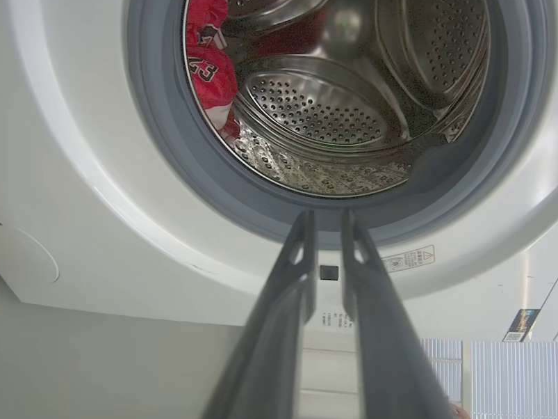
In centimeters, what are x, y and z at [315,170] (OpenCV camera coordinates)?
(7.6, -8.0, 70.7)

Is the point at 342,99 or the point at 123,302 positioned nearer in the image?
the point at 123,302

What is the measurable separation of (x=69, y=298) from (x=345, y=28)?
608 mm

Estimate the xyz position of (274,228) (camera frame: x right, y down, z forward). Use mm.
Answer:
(-4, 21, 386)

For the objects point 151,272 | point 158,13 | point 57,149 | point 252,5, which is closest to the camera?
point 158,13

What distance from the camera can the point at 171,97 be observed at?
13.42 inches

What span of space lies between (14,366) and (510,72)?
2.478ft

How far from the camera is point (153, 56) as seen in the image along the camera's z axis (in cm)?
30.5

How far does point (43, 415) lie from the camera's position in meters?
0.63

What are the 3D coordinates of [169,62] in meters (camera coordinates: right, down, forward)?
(-0.101, -0.137, 0.334)

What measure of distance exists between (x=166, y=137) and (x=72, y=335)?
52.6 cm

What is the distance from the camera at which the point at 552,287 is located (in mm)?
337

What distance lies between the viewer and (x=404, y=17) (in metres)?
0.54

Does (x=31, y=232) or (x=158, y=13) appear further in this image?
(x=31, y=232)

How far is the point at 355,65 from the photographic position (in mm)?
627

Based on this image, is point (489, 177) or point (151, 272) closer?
point (489, 177)

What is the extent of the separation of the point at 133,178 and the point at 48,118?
89 mm

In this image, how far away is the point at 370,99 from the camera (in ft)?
2.17

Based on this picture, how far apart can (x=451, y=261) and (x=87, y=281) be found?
454 millimetres

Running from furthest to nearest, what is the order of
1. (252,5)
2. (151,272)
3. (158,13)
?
(252,5)
(151,272)
(158,13)

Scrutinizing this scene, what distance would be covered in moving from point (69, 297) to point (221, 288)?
0.777 feet

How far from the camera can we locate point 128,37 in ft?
0.98

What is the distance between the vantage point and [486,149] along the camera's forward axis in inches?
11.02
